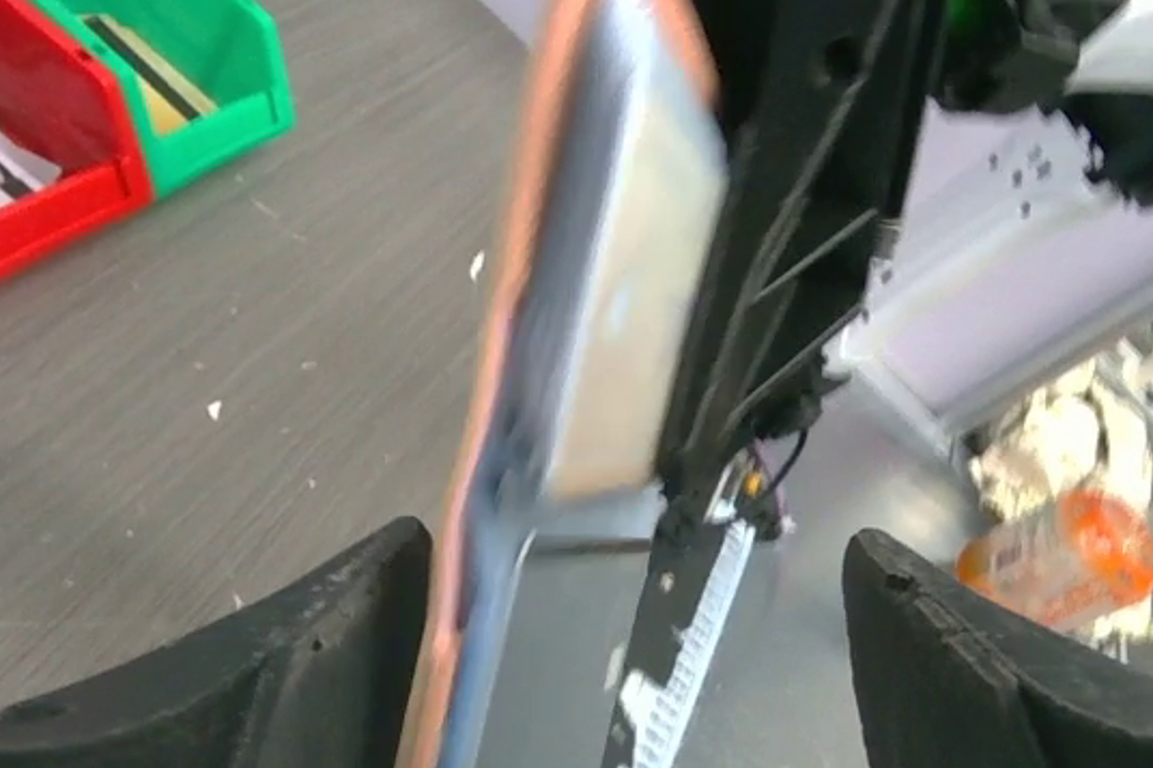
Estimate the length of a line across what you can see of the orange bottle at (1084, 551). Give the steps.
True size: about 10.0 cm
Edge pixels: (1057, 496), (1114, 610)
Size in pixels = sqrt((1114 - 1057)^2 + (610 - 496)^2) = 127 px
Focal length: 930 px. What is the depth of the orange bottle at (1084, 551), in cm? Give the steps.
Depth = focal length * true size / size in pixels = 930 * 10.0 / 127 = 73.2 cm
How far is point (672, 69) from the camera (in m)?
0.125
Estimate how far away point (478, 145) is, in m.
0.743
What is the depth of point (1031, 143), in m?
0.531
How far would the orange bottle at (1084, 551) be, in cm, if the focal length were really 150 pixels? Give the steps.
Depth = focal length * true size / size in pixels = 150 * 10.0 / 127 = 11.8 cm
